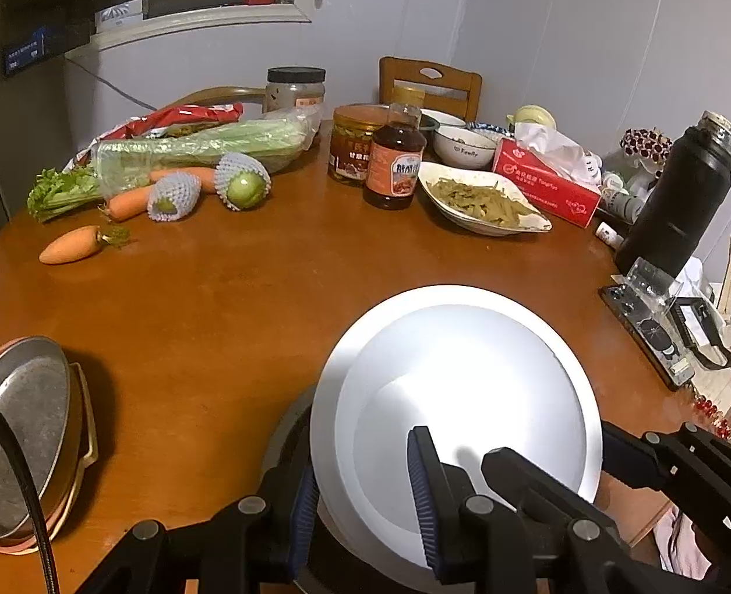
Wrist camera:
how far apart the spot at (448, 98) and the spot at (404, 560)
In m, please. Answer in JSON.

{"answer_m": 1.436}

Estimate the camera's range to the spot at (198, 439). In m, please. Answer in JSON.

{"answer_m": 0.192}

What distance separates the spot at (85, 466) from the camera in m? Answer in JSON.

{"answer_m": 0.140}

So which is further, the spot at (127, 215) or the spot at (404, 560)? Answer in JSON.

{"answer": "spot at (127, 215)"}

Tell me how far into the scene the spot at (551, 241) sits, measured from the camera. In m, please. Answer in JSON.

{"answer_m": 0.451}

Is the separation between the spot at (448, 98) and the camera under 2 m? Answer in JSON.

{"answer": true}

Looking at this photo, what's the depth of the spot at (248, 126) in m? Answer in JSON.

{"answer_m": 0.412}

